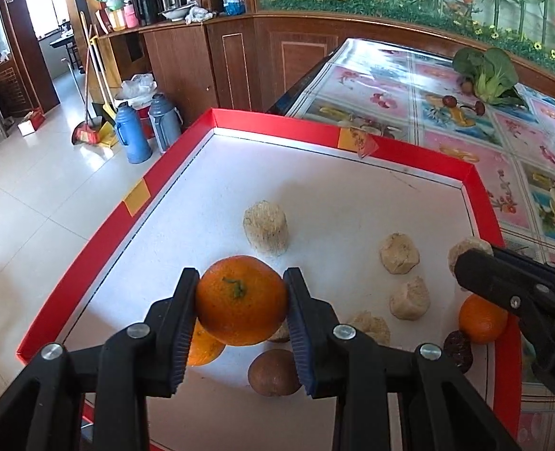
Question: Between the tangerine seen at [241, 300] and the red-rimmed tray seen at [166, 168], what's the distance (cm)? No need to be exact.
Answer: 15 cm.

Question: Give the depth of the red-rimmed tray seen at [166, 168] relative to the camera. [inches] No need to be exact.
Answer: 8 in.

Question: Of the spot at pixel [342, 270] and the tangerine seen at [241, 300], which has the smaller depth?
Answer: The tangerine seen at [241, 300].

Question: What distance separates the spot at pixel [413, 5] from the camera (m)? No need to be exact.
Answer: 0.93 m.

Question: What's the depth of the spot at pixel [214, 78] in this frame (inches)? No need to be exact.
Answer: 52 in.

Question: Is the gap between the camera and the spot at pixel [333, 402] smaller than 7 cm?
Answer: Nope.

